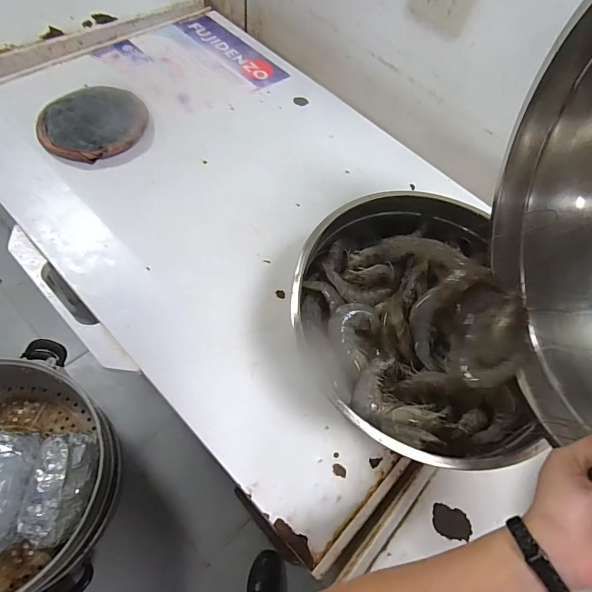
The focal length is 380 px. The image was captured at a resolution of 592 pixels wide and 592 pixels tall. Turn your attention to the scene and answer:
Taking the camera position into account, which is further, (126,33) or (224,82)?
(126,33)

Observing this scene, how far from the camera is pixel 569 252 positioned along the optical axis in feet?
1.339

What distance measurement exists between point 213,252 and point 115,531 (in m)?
1.043

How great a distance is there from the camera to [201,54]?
0.872 metres

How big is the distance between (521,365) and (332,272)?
0.736 ft

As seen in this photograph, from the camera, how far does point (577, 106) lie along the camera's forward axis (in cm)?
35.5

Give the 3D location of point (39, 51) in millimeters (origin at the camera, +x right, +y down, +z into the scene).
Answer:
(-563, -536, 836)

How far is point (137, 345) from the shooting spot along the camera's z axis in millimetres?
517

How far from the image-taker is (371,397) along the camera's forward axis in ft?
1.347

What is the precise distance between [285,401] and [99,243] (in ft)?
1.231

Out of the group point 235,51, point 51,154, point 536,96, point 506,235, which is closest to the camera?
point 536,96

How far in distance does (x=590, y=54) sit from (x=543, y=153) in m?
0.094

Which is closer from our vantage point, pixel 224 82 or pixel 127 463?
pixel 224 82

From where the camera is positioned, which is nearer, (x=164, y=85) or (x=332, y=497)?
(x=332, y=497)

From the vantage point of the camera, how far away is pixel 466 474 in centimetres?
46.6

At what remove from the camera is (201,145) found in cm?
70.4

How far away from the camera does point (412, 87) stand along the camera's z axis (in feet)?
2.651

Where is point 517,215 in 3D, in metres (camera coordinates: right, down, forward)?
(0.246, -0.090, 0.425)

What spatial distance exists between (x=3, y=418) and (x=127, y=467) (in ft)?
1.233

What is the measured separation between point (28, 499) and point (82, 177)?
751 mm

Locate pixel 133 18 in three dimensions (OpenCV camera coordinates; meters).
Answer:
(-0.402, -0.688, 0.945)

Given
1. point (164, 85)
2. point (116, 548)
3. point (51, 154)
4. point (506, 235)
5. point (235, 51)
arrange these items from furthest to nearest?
point (116, 548), point (235, 51), point (164, 85), point (51, 154), point (506, 235)

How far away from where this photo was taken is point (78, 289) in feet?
1.840
